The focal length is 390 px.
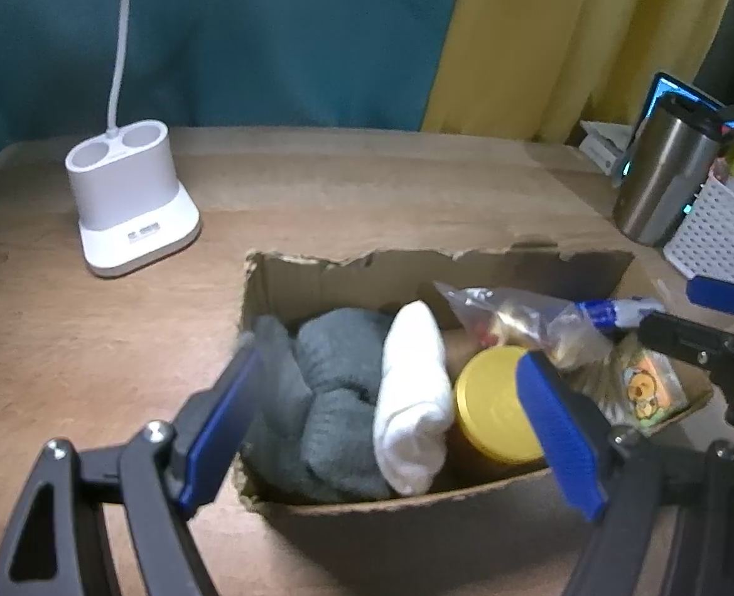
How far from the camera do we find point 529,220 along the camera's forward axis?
14.10 inches

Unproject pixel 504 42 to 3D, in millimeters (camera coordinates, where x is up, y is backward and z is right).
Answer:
(288, -347, 155)

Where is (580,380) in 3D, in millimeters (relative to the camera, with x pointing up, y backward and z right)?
(-51, -198, 123)

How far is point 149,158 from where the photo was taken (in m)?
0.250

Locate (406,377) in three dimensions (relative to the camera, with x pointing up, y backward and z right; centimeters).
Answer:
(-3.4, -16.0, 1.6)

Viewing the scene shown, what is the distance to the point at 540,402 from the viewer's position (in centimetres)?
9.7

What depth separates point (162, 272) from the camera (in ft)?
0.857

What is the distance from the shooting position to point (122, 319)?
9.03 inches

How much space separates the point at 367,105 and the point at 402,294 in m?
0.300

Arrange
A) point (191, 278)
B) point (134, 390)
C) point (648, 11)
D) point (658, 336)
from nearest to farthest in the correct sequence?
point (658, 336)
point (134, 390)
point (191, 278)
point (648, 11)

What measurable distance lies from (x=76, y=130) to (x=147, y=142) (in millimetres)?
239

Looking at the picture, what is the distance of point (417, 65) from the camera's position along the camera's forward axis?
1.237 ft

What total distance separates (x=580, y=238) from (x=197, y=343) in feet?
1.172

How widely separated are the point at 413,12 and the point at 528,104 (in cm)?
20.2

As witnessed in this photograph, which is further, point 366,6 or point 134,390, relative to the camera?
point 366,6

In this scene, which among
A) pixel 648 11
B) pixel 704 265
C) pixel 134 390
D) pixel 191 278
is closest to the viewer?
pixel 134 390

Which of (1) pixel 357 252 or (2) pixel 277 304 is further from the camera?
(1) pixel 357 252

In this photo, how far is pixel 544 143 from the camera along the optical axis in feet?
1.599

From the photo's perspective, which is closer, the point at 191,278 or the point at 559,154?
the point at 191,278

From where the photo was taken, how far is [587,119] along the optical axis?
498 mm

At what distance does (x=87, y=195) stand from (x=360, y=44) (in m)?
0.308

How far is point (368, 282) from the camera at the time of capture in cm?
21.0

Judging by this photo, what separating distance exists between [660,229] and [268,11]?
0.482m
